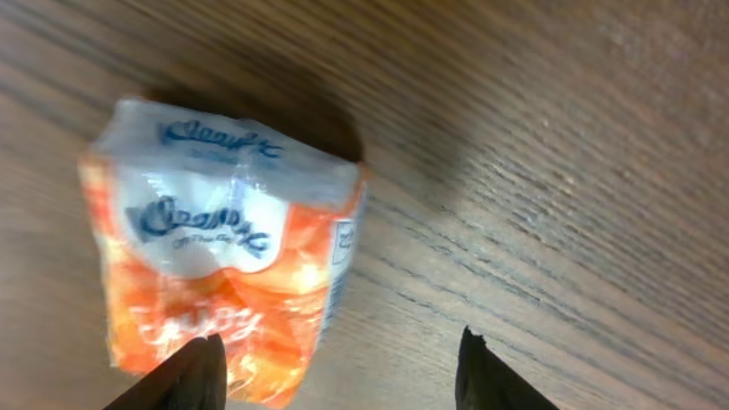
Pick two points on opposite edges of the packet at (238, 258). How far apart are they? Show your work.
Actual span ≈ 5.5 cm
Endpoints: (92, 221), (342, 284)
Span in the image = sqrt((342 - 92)^2 + (284 - 221)^2) = 258 px
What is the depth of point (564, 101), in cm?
8.4
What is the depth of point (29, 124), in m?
0.101
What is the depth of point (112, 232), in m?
0.088
